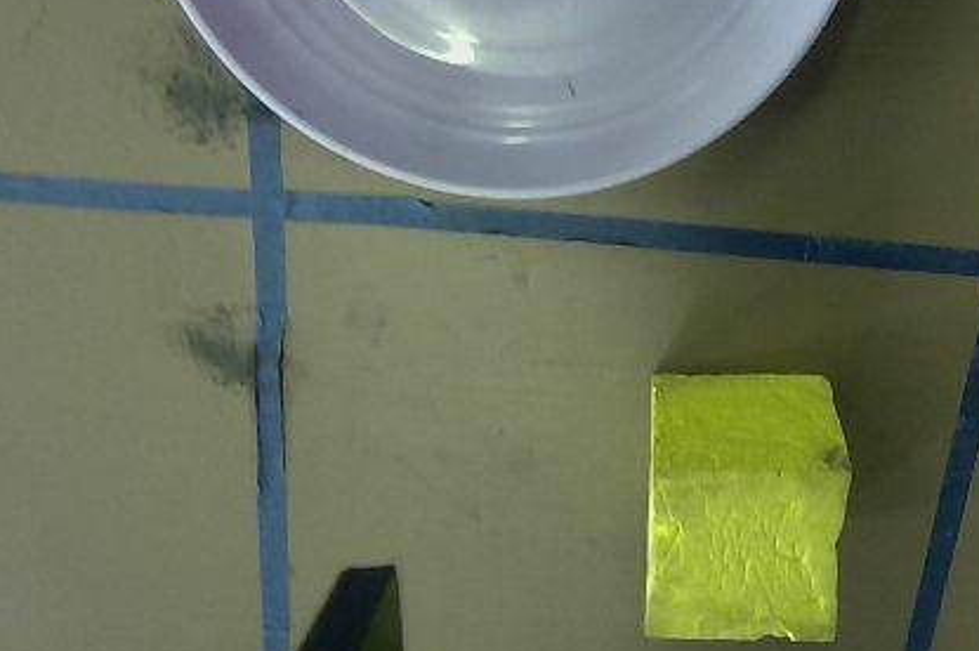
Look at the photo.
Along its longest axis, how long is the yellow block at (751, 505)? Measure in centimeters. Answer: Measured along its longest side, the yellow block at (751, 505) is about 8.2 centimeters.
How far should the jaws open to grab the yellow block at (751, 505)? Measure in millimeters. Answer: A gripper closing on the yellow block at (751, 505) needs an opening of about 59 millimeters.
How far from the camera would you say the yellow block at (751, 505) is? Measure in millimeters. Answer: The z-distance from the camera to the yellow block at (751, 505) is 320 millimeters.
